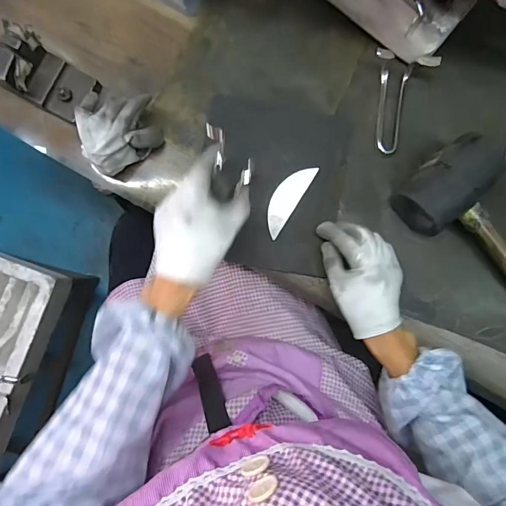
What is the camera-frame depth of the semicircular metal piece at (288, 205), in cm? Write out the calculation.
Edge pixels: (318, 167), (272, 240)
Physical size across the view: about 10.5 cm
Size in pixels = sqrt((318 - 272)^2 + (240 - 167)^2) = 86 px
Focal length: about 410 px
Distance = focal length * physical size / size in pixels = 410 * 10.5 / 86 = 50.1 cm
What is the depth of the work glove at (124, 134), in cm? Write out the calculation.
Edge pixels: (78, 133), (163, 133)
Physical size across the view: about 10.1 cm
Size in pixels = 163 - 78 = 85 px
Distance = focal length * physical size / size in pixels = 410 * 10.1 / 85 = 48.7 cm
